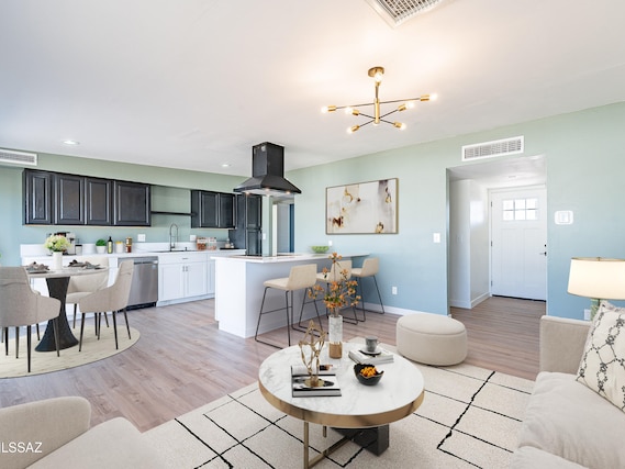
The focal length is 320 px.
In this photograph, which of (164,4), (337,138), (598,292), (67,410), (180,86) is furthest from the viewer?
(337,138)

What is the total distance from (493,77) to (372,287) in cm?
344

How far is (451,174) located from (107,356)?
5114 mm

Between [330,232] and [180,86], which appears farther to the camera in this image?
[330,232]

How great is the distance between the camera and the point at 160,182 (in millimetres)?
5950

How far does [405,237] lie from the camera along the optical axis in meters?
5.02

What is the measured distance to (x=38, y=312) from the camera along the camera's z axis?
2847 mm

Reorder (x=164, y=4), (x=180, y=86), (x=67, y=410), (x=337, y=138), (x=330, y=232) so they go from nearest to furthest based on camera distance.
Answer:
1. (x=67, y=410)
2. (x=164, y=4)
3. (x=180, y=86)
4. (x=337, y=138)
5. (x=330, y=232)

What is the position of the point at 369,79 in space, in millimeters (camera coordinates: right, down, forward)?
(482, -1325, 2744)

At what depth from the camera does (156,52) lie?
226 centimetres

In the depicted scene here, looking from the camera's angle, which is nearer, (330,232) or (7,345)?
(7,345)

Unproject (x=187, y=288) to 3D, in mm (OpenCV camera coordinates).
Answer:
(-2364, 1010, 5856)

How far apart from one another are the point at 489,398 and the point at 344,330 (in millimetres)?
1961

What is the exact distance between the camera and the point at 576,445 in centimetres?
128

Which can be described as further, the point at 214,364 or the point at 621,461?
the point at 214,364

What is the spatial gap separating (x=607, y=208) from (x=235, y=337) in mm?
4319

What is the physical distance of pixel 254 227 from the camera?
23.2ft

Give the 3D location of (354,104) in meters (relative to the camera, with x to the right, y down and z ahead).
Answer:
(0.42, -1.33, 3.28)

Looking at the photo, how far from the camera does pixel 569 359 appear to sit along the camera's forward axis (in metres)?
2.05

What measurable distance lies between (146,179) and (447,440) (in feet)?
19.4

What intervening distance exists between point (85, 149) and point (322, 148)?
3592 mm

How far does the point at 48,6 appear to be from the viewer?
175 cm

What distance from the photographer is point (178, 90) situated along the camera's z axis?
2.86m
